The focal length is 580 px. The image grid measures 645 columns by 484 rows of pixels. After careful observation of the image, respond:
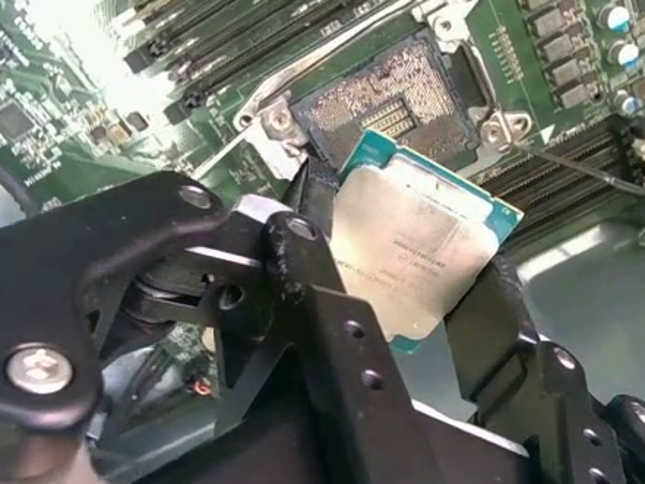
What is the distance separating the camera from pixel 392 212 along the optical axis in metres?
0.14

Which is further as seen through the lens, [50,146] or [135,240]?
[50,146]

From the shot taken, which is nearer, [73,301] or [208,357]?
[73,301]

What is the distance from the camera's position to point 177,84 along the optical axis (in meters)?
0.22

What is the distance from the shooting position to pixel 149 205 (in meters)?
0.10

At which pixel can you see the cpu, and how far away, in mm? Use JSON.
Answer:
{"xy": [410, 236], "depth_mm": 144}

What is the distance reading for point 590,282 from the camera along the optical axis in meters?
0.24

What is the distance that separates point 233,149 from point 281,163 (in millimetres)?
22

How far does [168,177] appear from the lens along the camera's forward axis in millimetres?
111

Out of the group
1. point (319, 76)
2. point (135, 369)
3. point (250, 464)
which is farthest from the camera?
point (135, 369)

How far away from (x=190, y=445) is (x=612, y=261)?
221mm

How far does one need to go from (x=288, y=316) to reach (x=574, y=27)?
183 millimetres

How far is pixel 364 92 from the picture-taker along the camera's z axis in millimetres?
223

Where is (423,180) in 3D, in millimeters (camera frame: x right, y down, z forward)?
(24, -15, 138)

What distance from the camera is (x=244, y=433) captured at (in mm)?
74

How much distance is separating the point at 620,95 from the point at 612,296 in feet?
0.27

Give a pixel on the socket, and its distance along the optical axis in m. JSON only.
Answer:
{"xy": [402, 89], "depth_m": 0.223}

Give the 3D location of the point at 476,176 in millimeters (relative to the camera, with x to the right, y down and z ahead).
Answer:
(65, -28, 244)

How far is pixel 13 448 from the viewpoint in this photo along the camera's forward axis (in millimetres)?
59
